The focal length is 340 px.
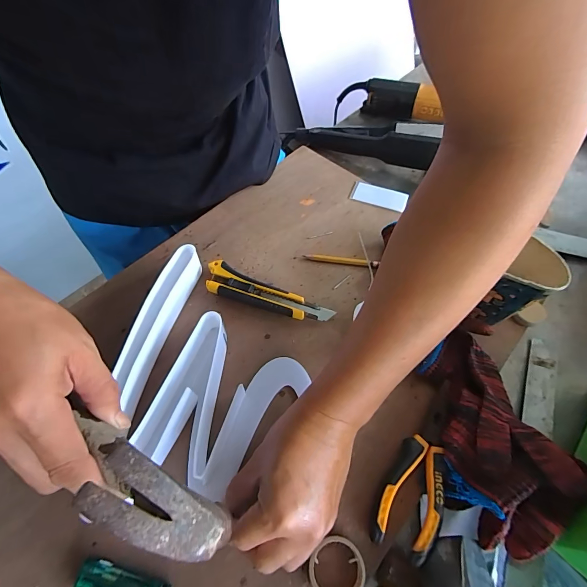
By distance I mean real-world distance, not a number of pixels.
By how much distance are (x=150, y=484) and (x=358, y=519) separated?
214 mm

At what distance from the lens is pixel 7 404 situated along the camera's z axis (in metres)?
0.19

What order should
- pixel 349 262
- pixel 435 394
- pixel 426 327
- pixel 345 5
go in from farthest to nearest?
pixel 345 5 → pixel 349 262 → pixel 435 394 → pixel 426 327

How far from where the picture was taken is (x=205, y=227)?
1.591 feet

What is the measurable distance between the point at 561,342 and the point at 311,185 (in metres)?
0.39

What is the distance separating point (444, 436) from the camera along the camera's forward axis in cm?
32.1

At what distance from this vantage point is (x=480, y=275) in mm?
222

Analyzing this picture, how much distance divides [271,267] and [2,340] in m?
0.29

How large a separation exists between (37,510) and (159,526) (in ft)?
0.74

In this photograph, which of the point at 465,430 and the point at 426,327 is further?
the point at 465,430

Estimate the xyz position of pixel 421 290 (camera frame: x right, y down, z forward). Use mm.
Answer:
(86, -2, 232)

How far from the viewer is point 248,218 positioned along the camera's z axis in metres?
0.49

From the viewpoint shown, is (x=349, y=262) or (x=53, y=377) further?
(x=349, y=262)

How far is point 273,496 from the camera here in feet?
0.82

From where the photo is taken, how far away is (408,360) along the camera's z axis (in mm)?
260

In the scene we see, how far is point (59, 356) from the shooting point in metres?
0.22

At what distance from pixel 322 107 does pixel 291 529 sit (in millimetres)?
1715

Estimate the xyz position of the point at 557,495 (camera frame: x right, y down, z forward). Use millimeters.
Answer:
(205, 156, 271)

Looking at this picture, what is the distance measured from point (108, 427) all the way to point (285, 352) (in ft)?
0.65

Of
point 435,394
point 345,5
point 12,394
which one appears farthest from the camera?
point 345,5

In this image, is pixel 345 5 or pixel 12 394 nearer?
pixel 12 394

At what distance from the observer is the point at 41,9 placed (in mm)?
216

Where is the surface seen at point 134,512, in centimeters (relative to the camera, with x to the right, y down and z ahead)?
(-7.7, 10.6, 16.7)
